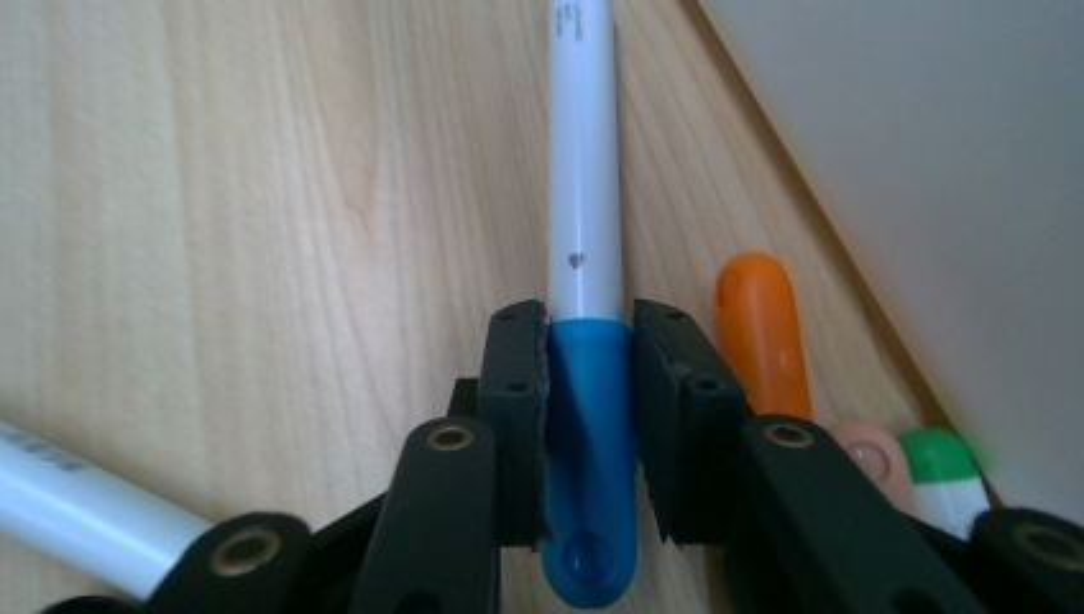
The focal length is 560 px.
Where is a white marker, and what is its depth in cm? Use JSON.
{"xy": [77, 512], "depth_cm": 9.7}
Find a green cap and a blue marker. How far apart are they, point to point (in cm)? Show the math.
Green cap: at (934, 451), depth ≈ 10.8 cm
Blue marker: at (589, 548), depth ≈ 8.6 cm
Gap in the image plane ≈ 7.0 cm
Depth gap = 10.8 - 8.6 = 2.2 cm
Distance = √(gap in the image plane² + depth gap²) = √(7.0² + 2.2²) = 7.3 cm
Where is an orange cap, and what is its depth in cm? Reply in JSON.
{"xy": [758, 336], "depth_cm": 10.9}
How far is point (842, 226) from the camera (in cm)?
11.7
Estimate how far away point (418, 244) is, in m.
0.125
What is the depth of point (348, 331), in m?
0.119
